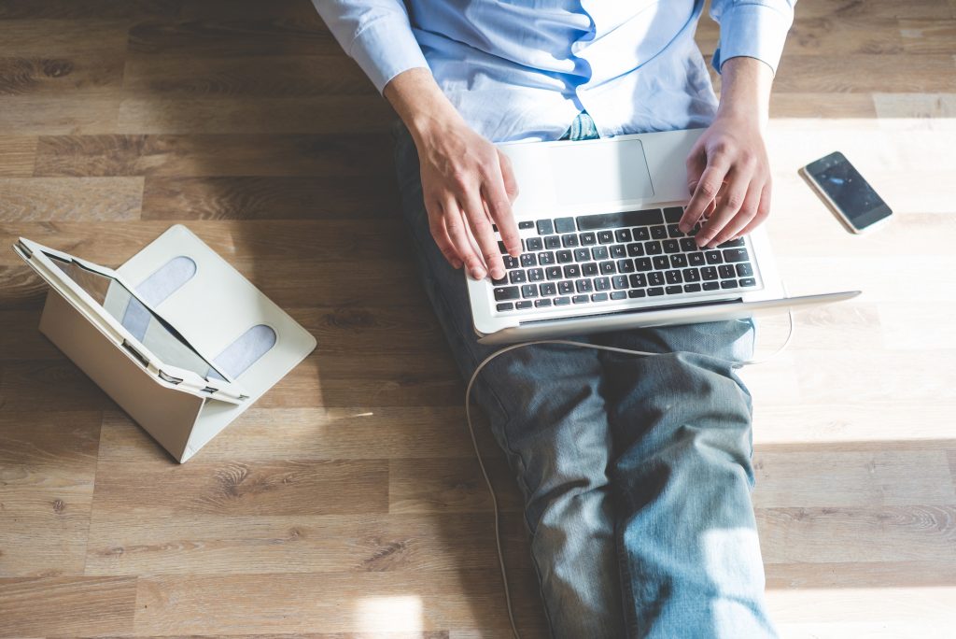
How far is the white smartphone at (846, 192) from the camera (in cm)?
138.6
